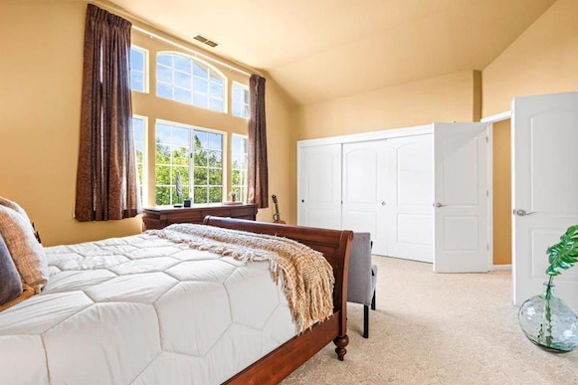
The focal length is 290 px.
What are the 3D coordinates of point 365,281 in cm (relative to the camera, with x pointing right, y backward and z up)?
(56, -214, -64)

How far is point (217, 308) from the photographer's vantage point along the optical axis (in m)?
1.23

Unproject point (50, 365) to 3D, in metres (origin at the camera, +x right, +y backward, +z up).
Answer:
(-0.66, -0.82, -0.48)

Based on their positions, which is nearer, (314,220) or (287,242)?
(287,242)

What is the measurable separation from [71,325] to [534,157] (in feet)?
11.7

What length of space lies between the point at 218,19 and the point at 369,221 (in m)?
3.87

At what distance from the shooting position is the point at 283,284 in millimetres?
1552

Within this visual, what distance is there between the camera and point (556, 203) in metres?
2.66

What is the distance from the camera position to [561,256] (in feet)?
6.69

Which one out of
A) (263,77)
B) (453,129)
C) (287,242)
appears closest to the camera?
(287,242)

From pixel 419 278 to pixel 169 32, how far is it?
15.4 ft

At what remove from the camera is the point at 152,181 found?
3948 mm

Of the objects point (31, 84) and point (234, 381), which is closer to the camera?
point (234, 381)

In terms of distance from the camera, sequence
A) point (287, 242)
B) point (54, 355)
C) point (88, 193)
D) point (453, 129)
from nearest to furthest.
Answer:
point (54, 355) < point (287, 242) < point (88, 193) < point (453, 129)

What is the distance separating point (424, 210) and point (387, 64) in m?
2.35

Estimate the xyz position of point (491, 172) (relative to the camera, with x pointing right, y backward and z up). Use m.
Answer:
(2.87, -4.13, 0.28)

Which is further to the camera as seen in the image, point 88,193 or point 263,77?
point 263,77

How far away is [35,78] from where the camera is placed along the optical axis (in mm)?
2919

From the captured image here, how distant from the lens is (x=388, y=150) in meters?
4.91

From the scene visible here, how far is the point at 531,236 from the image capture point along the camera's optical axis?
2755 millimetres

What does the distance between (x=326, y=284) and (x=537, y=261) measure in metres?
2.32

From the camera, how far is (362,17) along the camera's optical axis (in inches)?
143

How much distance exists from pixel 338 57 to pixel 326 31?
72cm
